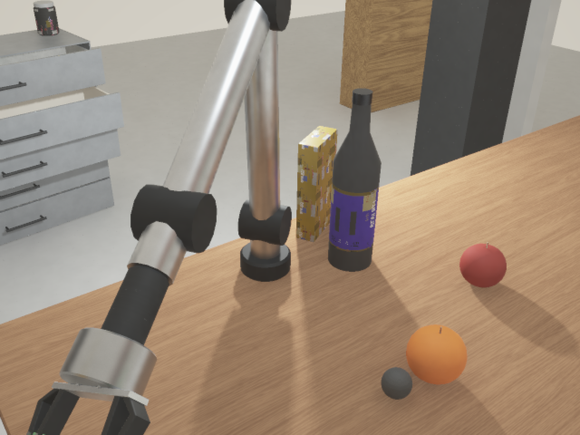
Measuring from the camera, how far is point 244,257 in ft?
3.244

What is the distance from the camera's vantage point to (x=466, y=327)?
2.947 ft

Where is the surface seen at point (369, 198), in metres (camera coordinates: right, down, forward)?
(0.125, -0.029, 0.954)

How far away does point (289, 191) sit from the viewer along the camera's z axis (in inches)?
111.91

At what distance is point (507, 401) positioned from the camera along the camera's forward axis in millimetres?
775

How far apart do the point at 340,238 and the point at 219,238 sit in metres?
1.526

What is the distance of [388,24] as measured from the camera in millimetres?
3551

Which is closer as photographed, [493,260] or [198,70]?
[493,260]

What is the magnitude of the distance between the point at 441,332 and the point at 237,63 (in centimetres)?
42.4

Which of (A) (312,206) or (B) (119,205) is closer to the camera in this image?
(A) (312,206)

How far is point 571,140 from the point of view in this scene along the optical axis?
153.0 cm

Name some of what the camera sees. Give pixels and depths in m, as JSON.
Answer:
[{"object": "ball", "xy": [396, 383], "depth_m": 0.753}]

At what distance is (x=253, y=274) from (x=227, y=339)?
0.145 metres

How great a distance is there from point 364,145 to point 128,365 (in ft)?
1.707

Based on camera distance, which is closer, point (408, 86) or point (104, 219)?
point (104, 219)

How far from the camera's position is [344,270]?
101.9 cm

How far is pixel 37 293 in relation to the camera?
7.027 feet

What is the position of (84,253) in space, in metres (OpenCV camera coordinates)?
(-0.804, 0.140, 2.366)
